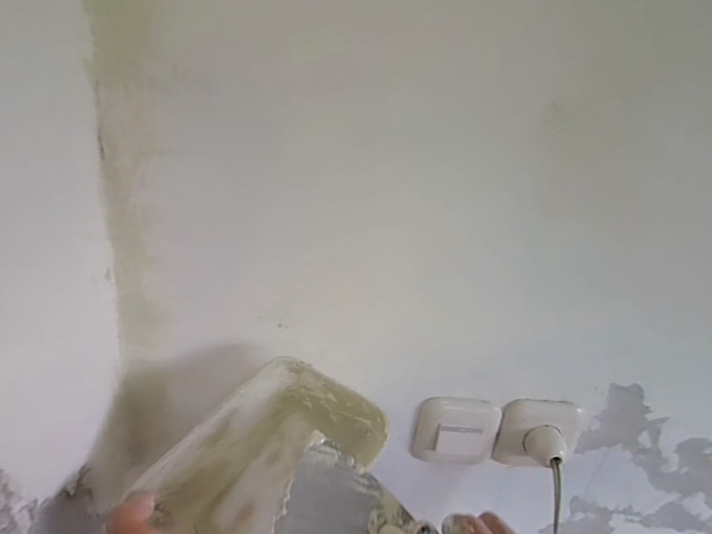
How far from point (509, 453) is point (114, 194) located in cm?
45.1

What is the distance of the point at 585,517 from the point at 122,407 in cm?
52.2

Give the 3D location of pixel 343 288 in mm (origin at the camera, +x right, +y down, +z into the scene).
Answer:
(-14, 22, 421)

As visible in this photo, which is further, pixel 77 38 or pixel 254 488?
pixel 254 488

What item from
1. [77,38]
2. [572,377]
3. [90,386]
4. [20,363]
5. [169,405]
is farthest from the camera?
[572,377]

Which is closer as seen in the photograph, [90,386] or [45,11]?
[45,11]

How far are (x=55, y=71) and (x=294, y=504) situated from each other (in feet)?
1.091

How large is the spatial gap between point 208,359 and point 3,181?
214 mm

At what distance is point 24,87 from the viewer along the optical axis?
0.235 metres

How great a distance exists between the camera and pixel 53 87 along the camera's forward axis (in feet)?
0.837

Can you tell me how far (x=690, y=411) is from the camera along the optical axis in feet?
1.438

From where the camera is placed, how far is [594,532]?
49.5 centimetres

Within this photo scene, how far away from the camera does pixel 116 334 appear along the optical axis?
349 millimetres

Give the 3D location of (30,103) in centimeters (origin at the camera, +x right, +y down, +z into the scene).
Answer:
(-20.1, -10.1, 23.9)

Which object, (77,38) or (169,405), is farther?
(169,405)

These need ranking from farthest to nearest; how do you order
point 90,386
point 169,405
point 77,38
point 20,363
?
point 169,405, point 90,386, point 77,38, point 20,363

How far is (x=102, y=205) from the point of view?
30.6 cm

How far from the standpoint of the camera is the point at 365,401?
0.335m

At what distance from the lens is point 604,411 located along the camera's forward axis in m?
0.426

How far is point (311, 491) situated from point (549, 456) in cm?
25.2

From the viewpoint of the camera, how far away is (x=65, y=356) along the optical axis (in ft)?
0.931

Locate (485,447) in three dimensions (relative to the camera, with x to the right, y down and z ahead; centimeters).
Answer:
(13.3, 18.7, 42.5)

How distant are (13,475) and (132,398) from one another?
130 millimetres
